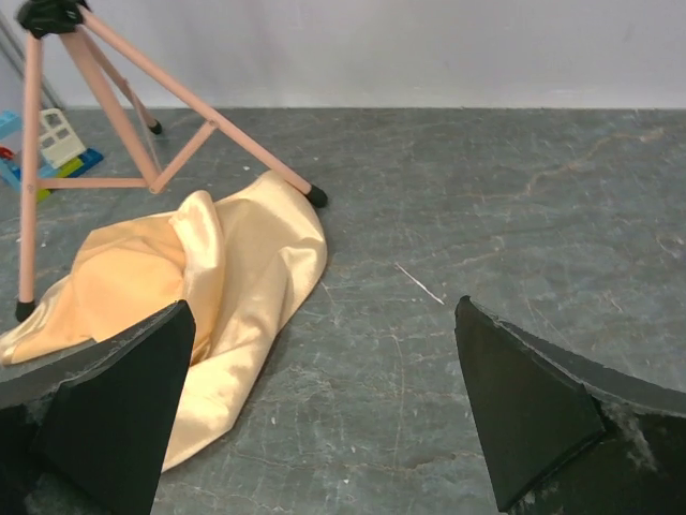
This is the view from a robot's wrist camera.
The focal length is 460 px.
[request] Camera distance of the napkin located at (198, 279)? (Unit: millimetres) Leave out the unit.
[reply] 442
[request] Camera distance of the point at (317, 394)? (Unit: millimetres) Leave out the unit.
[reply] 398
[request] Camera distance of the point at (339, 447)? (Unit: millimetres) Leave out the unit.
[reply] 364
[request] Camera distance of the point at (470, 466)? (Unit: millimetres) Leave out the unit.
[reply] 342
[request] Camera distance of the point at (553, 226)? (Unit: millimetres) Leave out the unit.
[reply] 478
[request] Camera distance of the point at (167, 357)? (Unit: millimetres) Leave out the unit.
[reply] 123
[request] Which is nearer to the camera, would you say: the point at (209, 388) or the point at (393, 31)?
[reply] point at (209, 388)
